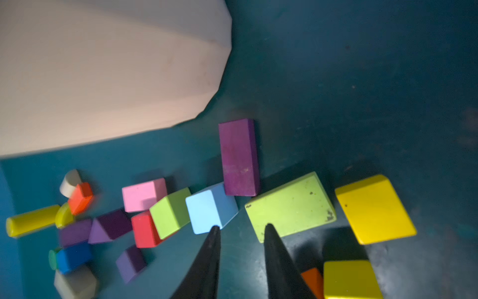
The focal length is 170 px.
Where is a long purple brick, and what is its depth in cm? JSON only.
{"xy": [236, 132], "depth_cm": 13.8}
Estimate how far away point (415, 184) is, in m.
0.102
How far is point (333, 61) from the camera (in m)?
0.120
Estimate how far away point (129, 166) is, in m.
0.226
